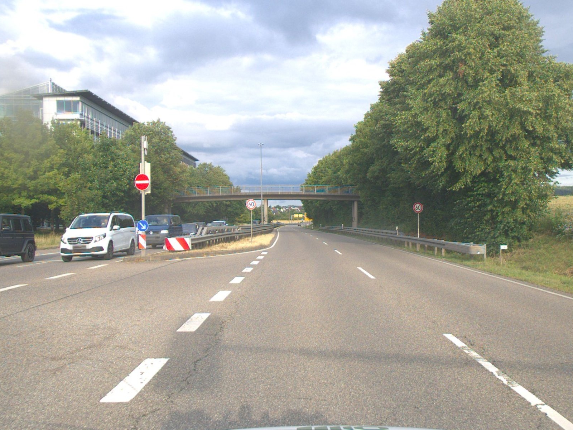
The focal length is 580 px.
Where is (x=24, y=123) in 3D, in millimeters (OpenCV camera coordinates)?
(-25820, -8598, 58143)

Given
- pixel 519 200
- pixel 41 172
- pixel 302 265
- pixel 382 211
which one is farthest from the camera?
pixel 382 211

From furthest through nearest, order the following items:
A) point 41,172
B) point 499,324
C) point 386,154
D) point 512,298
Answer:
point 41,172
point 386,154
point 512,298
point 499,324

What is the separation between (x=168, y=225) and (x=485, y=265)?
777 inches

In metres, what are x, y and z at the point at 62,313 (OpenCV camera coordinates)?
(-3.64, 1.53, 9.59)

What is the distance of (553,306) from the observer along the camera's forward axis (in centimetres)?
1037

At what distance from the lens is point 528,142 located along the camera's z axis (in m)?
25.4

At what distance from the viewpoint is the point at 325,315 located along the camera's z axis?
9.28 meters

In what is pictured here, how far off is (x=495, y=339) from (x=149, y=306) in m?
5.85

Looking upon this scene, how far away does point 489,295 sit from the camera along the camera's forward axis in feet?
39.0

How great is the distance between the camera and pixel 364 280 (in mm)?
15065

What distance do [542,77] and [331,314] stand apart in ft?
78.0

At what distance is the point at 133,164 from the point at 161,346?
61.6 m

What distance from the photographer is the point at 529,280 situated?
1517 cm

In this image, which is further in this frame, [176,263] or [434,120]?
[434,120]

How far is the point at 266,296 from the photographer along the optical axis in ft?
38.3

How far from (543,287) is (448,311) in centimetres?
499

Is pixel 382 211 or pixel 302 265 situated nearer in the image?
pixel 302 265

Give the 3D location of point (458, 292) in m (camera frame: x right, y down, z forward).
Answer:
(3.73, 1.60, 12.39)

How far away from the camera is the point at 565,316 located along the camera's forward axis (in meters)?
9.30

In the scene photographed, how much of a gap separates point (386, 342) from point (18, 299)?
25.7 ft

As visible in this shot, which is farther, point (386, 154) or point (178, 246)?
point (386, 154)

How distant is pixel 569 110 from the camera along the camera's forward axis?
1053 inches
